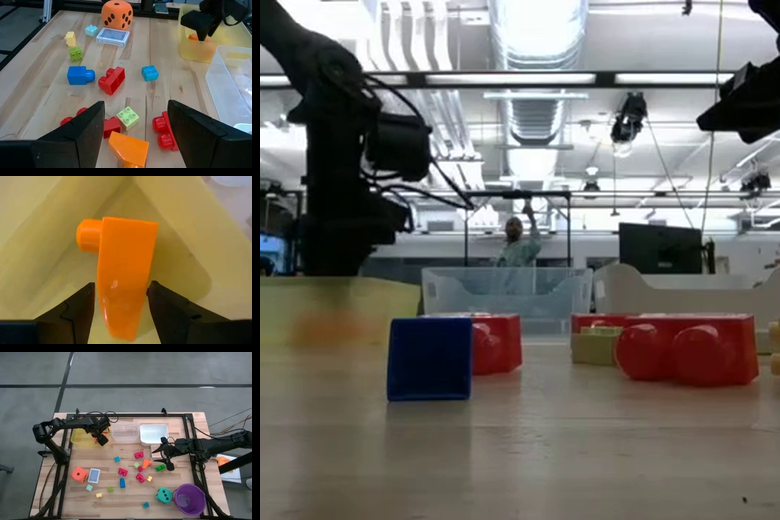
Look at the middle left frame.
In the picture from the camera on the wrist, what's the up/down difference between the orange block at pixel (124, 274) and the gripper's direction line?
0.012 m up.
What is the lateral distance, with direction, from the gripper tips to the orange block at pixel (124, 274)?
0.001 m right.
